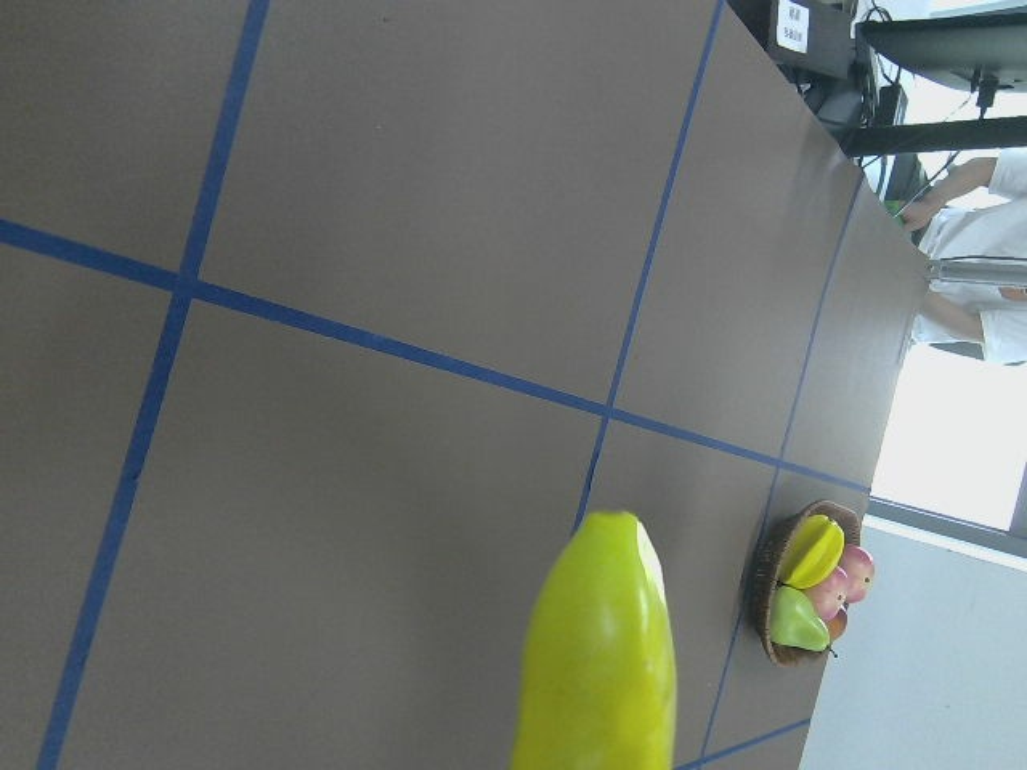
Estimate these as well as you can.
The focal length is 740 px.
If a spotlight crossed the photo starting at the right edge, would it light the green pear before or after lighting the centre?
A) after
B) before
B

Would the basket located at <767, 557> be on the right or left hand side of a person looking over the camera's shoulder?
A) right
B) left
A

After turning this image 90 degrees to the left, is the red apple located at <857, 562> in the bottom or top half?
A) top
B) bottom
A

